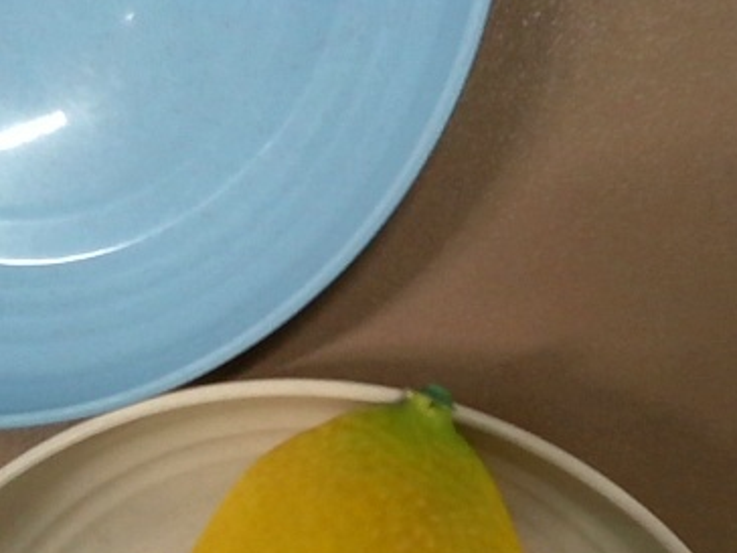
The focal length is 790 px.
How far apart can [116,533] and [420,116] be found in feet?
0.331

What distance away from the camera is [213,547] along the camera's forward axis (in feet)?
0.400

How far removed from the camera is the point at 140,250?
15.4 centimetres

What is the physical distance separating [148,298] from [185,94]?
4.0 cm

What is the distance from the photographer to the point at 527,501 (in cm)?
15.0

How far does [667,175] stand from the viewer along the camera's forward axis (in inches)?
6.03

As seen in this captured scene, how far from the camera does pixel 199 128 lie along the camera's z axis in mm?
154

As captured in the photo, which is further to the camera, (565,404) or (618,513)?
(565,404)

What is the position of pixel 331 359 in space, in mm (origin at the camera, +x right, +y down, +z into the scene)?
(-8, 17, 161)

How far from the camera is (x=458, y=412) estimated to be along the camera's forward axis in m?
0.137

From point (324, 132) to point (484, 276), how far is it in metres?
0.042

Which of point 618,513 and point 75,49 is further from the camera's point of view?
point 75,49

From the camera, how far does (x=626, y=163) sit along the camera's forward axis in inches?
6.05

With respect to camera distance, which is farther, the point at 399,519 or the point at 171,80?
the point at 171,80

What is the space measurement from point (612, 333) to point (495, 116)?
0.049 metres

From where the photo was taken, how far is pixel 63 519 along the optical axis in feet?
0.504

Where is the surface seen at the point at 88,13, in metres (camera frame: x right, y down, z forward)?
(-0.054, -0.050, 0.155)

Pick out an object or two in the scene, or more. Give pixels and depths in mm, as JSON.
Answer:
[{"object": "beige-pink plate", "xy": [3, 533], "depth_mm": 152}, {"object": "yellow lemon", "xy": [357, 513], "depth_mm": 116}]
